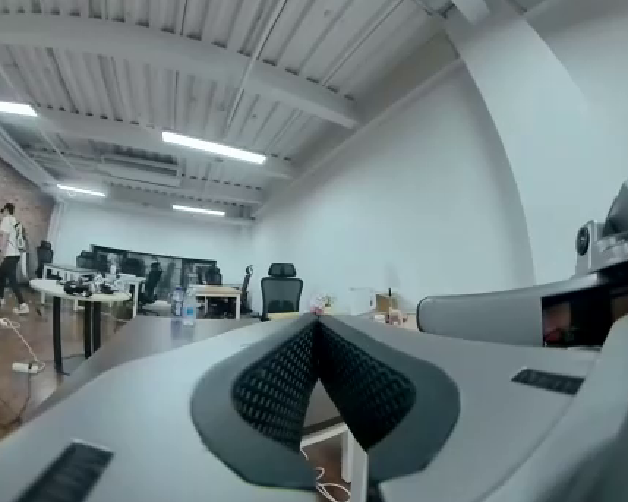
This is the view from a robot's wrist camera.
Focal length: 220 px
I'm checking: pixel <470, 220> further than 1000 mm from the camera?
yes
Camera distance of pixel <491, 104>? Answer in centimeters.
93.8 cm
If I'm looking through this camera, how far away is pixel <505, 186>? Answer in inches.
45.2 in
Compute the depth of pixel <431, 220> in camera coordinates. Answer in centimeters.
167.2 cm
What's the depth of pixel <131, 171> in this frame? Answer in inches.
123.0 in
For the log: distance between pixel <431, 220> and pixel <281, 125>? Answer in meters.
2.344 m
